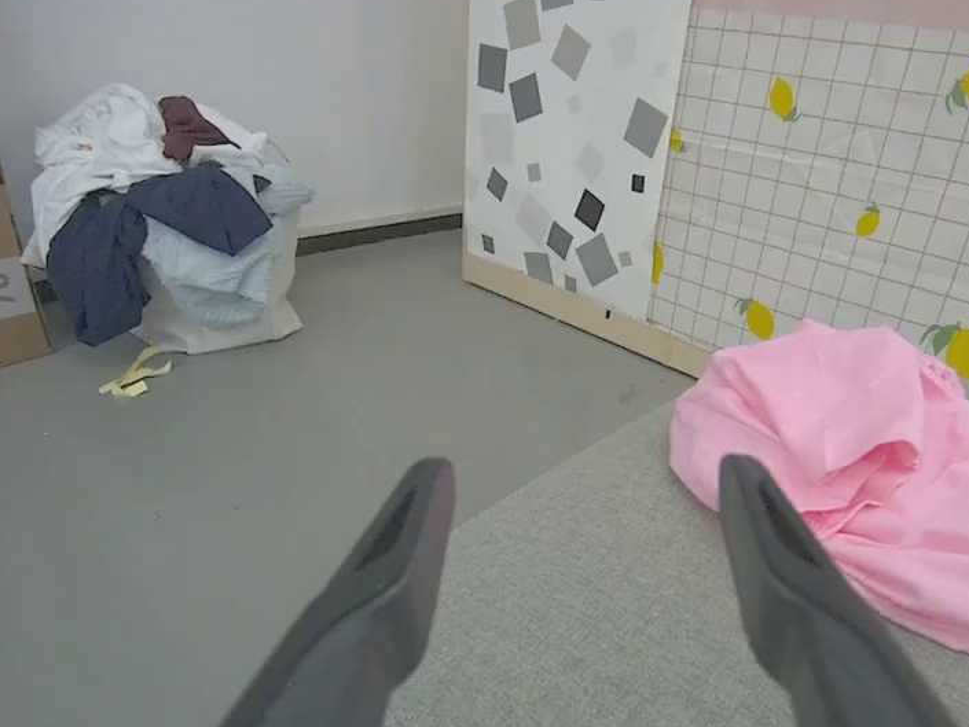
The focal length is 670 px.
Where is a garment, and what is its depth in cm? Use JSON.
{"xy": [191, 198], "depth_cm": 109.5}
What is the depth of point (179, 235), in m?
1.115
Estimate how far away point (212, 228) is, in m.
1.107
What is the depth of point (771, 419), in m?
0.336
